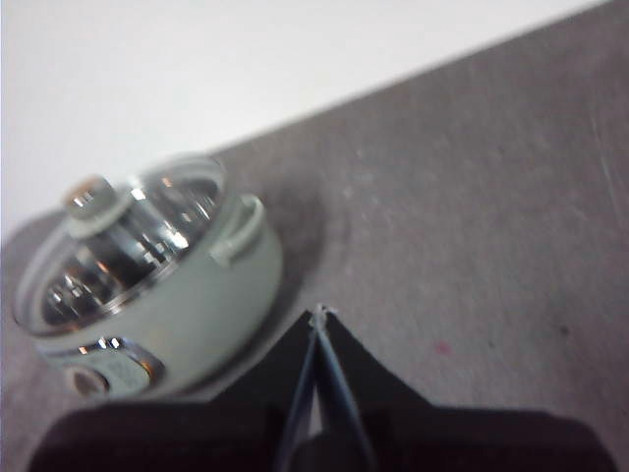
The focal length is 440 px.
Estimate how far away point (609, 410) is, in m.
0.278
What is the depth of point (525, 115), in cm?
51.7
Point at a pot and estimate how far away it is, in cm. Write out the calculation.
Pixel: (167, 296)
Opposite edges: (54, 365), (240, 194)
Size in the image = sqrt((240 - 54)^2 + (365 - 194)^2) = 253 px
Real size: about 21.6 cm
Distance from the camera = focal length * real size / size in the image = 440 * 21.6 / 253 = 37.6 cm
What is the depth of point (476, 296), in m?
0.377
